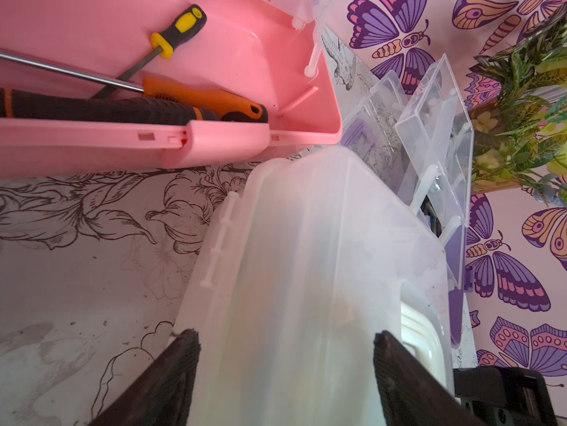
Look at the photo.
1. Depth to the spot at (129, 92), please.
16.8 centimeters
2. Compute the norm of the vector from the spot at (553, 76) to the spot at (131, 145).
57.2 centimeters
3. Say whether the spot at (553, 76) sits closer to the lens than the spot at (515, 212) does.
Yes
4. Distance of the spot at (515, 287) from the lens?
59.4 centimeters
